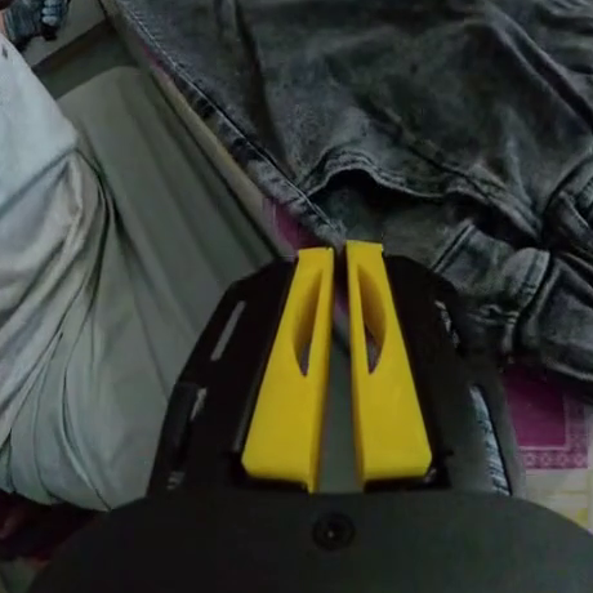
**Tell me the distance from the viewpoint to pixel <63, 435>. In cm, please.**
36.4

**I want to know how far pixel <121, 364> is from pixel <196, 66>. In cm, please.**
33.1

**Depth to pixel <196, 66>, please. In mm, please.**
306

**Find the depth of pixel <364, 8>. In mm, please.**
269

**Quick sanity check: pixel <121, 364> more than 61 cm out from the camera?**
no

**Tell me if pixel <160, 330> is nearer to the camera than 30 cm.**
no

